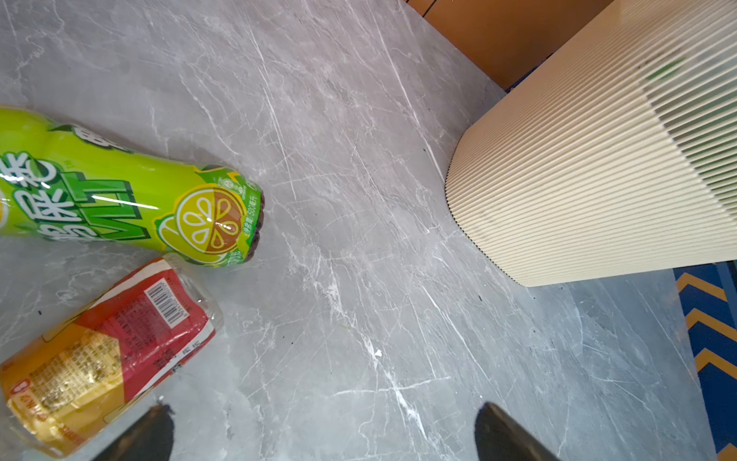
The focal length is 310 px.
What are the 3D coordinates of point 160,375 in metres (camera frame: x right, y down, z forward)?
(-0.117, 0.077, 0.160)

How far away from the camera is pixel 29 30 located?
0.701 ft

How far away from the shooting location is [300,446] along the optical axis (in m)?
0.232

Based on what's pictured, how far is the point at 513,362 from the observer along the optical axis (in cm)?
39.9

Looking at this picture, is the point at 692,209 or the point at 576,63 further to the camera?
the point at 576,63

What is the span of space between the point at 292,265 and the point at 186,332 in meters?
0.120

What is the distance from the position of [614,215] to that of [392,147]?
22.6cm

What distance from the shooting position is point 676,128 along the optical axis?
0.262m

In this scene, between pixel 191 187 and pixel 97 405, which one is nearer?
pixel 97 405

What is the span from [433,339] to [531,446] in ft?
0.892

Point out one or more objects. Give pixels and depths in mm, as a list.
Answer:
- red-and-orange bottle [106,356]: 140 mm
- yellow-green bottle [81,186]: 152 mm

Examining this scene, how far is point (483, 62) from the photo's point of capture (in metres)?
0.603

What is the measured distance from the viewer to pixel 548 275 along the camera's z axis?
41.8cm

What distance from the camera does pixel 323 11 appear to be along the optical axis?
412mm

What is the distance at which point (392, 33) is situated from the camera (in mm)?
482

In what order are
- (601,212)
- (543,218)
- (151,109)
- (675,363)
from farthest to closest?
(675,363), (543,218), (601,212), (151,109)

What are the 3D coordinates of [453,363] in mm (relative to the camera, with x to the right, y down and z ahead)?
(87, 133, 346)

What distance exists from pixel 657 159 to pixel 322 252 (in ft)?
0.894
